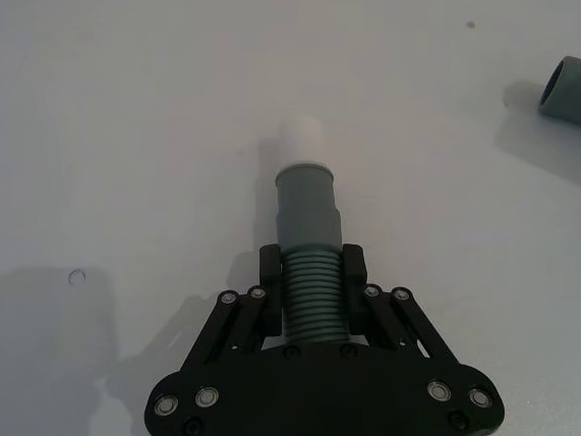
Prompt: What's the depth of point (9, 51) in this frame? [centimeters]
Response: 20.4 cm.

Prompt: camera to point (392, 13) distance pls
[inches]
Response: 8.7 in.

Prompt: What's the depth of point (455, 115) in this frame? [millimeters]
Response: 191 mm.

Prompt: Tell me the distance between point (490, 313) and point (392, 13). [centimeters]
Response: 16.8 cm.

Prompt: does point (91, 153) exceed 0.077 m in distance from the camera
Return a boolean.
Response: True

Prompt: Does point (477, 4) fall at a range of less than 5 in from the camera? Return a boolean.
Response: False

